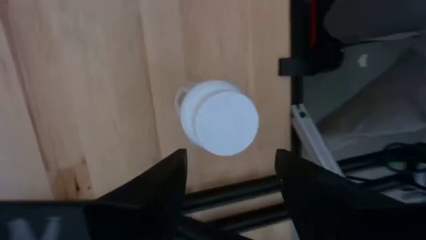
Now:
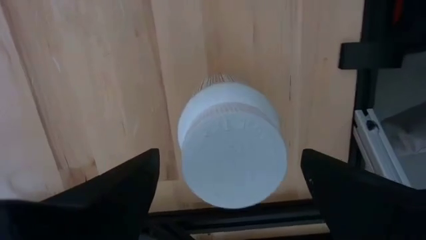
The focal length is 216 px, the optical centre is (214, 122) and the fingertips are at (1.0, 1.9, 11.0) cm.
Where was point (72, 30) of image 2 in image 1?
[70, 42]
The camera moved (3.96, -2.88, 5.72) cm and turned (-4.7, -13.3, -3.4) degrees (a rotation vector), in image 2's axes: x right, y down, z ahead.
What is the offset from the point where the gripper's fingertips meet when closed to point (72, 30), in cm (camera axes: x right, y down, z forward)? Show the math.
Same point in image 1: (70, 42)
Lens distortion: small
Without the rotation = (70, 42) rotated by (4.7, 13.3, 3.4) degrees = (135, 25)
Disparity in x = 135 - 72 = 63 px
Pixels from centre = 135 - 214 = -79 px
Depth = (focal length · move right - pixels from centre · move ahead) / disparity = (216 · 3.96 - (-79) · 5.72) / 63 = (855.36 - (-451.88)) / 63 = 1307.24 / 63 = 20.7 cm
Right of the camera ≈ -13.8 cm
Down from the camera ≈ -8.9 cm
From the fingertips = (right, down, depth) - fingertips = (-13.8, -8.9, 20.7) - (1.0, 1.9, 11.0) = (-14.8, -10.8, 9.7) cm
Between the fingers? no
